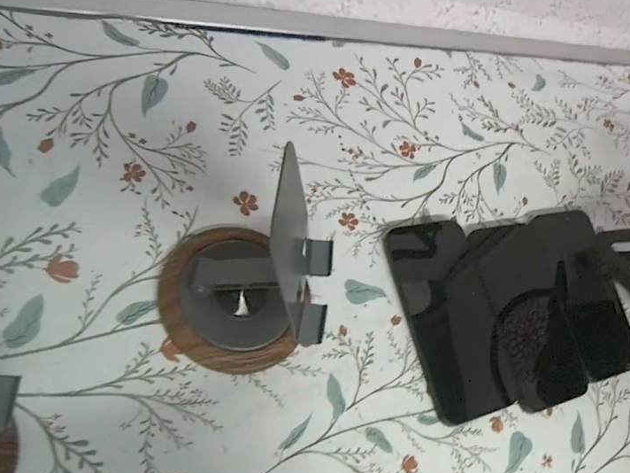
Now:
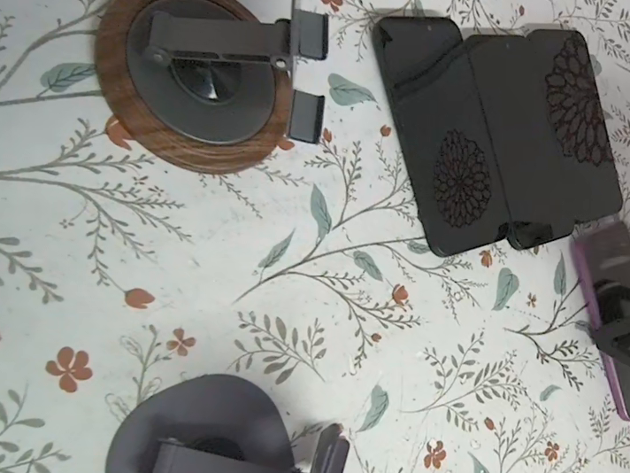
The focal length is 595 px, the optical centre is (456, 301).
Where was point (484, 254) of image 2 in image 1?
[494, 420]
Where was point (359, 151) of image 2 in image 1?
[372, 340]
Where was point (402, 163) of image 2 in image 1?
[411, 346]
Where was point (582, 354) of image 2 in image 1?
out of view
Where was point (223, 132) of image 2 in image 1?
[251, 340]
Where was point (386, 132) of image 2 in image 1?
[396, 321]
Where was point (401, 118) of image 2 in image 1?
[410, 307]
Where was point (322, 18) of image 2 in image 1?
[329, 243]
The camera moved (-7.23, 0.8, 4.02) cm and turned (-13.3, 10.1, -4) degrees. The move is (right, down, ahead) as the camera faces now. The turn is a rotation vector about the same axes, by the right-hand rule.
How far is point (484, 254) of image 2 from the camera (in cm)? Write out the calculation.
Match in image 1: (494, 420)
Lens distortion: small, but non-square pixels can throw off triangulation
Depth by eye: about 41.2 cm
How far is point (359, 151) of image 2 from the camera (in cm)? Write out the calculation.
Match in image 1: (372, 340)
Lens distortion: small, but non-square pixels can throw off triangulation
Depth by eye: about 36.0 cm
